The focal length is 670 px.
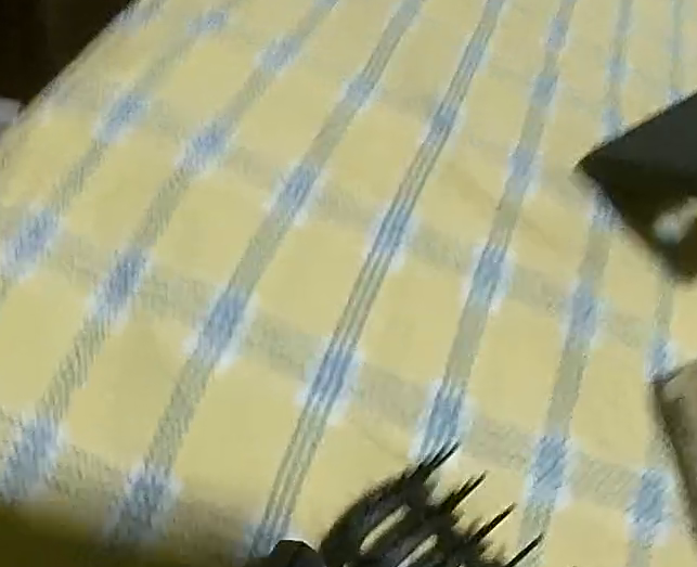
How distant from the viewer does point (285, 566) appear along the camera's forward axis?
98mm

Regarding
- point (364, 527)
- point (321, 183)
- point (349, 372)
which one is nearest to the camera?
point (364, 527)

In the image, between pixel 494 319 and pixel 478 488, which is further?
pixel 494 319

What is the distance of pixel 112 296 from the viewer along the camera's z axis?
15.7 cm

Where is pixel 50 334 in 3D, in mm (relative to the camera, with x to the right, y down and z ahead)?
(-72, 9, 149)

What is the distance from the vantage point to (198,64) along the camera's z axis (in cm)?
20.1

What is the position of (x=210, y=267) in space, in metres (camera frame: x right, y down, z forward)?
(-0.035, -0.005, 0.166)

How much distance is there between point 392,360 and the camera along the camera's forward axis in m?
0.162

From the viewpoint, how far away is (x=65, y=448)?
136 mm

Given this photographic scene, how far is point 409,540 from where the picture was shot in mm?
132

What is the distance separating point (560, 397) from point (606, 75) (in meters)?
0.148

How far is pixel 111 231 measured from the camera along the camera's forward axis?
6.52 inches

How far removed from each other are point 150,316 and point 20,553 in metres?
0.062

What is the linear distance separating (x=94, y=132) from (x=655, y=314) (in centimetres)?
17.4

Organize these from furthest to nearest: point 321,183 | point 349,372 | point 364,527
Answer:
1. point 321,183
2. point 349,372
3. point 364,527

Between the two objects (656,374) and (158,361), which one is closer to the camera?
(158,361)

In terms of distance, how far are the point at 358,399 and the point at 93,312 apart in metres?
0.068

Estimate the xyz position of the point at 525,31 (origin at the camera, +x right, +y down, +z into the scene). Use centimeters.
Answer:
(6.4, -10.2, 24.9)

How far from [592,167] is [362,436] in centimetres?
12.0

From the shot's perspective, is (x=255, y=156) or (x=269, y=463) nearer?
(x=269, y=463)

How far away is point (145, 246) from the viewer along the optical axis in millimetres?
165

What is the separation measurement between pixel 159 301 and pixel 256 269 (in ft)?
0.084

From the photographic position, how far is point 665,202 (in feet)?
0.695
